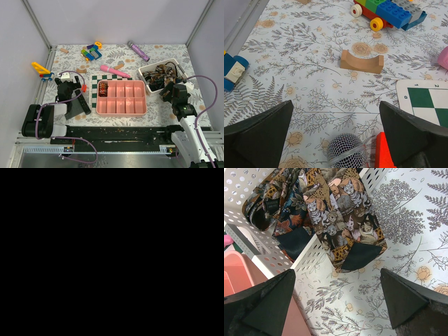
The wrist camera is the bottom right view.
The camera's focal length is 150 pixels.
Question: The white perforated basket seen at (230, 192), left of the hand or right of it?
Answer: left

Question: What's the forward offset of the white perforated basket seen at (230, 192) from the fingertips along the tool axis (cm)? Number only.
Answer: 17.7

